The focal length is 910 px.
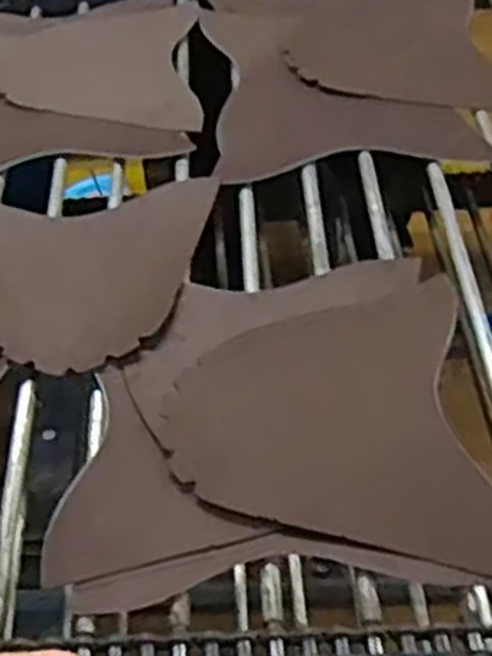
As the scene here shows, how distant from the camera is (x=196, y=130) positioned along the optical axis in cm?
88.9

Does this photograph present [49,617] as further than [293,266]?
No

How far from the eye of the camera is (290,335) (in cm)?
69.5

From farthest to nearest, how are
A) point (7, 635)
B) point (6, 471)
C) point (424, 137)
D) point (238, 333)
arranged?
point (424, 137)
point (238, 333)
point (6, 471)
point (7, 635)

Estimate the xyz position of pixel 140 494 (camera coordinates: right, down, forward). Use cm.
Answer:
(-7.0, 11.1, 59.4)

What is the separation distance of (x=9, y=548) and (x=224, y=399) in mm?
186

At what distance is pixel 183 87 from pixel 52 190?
186 mm

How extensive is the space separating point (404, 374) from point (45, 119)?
0.455 meters

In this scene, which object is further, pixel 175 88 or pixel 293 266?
pixel 175 88

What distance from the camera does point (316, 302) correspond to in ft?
2.347

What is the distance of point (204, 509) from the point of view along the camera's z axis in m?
0.583

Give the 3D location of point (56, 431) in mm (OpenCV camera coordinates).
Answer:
(-133, 72, 628)

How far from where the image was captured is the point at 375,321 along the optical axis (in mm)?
709

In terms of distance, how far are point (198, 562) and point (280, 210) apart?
35.0 centimetres

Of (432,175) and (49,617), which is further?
(432,175)

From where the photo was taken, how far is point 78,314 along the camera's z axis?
0.702m

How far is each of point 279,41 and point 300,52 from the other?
3.3 centimetres

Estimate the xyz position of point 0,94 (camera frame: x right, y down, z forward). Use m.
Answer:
(-0.251, -0.237, 0.933)

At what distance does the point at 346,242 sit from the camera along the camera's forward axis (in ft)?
2.527

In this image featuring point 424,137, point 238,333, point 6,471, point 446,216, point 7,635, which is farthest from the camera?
point 424,137

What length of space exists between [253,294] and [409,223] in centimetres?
15.5

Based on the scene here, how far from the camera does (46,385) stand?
2.150ft

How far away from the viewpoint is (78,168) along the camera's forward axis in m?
0.859
